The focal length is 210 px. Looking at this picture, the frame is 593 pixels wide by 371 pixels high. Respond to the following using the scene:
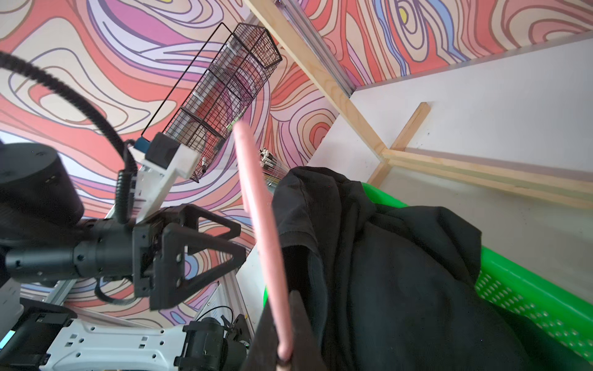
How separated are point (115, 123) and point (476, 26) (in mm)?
823

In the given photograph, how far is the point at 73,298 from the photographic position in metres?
0.561

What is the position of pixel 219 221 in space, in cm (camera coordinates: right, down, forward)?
(-9.8, 5.0, 30.5)

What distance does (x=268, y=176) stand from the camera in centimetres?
49.6

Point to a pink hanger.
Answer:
[259, 206]

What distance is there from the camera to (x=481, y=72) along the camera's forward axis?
40.2cm

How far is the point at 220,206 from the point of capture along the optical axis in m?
0.678

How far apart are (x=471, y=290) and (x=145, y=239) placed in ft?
0.935

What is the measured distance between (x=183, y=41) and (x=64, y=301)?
0.710 metres

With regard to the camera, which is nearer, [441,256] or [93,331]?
[441,256]

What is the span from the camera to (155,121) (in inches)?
21.68

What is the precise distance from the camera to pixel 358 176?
0.500 m

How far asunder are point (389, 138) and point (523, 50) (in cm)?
25.2

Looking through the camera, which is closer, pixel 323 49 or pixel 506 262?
pixel 506 262

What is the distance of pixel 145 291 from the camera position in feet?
0.631

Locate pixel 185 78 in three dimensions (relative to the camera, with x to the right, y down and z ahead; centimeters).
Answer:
(-27.2, -26.7, 55.8)

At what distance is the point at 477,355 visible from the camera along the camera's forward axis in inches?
5.94

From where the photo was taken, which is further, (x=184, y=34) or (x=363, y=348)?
(x=184, y=34)
